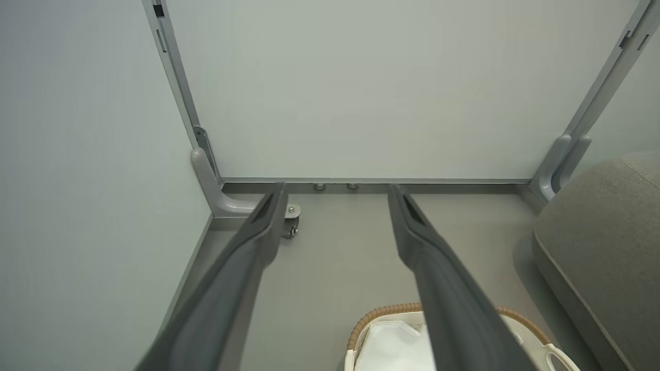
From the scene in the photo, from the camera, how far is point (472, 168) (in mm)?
717

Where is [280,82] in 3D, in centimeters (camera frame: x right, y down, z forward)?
(-11.1, -20.4, 54.0)

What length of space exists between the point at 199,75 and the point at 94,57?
0.872ft

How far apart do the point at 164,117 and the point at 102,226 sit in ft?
0.643

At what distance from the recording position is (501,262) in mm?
612

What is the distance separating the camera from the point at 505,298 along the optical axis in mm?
542

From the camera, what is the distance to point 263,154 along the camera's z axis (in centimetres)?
65.3

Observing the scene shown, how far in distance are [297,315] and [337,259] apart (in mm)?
154

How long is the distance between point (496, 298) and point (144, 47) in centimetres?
80.0

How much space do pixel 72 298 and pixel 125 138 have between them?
0.192 metres

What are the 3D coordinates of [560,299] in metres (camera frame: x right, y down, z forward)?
(0.457, 0.246, 0.483)

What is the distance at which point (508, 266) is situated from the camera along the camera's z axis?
0.604m

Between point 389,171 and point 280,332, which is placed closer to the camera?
point 280,332

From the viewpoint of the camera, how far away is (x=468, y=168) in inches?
28.20

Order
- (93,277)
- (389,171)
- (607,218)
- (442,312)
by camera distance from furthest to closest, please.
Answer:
(389,171) → (607,218) → (93,277) → (442,312)

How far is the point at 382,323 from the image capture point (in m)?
0.370

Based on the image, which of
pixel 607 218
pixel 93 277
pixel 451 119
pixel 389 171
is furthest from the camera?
pixel 389 171

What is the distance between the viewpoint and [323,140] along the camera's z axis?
635 mm

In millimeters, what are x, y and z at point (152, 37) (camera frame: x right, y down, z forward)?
(-271, -210, 366)

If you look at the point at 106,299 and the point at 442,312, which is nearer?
the point at 442,312

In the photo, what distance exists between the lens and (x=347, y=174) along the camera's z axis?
2.331ft

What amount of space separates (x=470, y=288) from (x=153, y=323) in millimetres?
490

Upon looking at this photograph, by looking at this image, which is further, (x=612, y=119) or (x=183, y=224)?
(x=612, y=119)
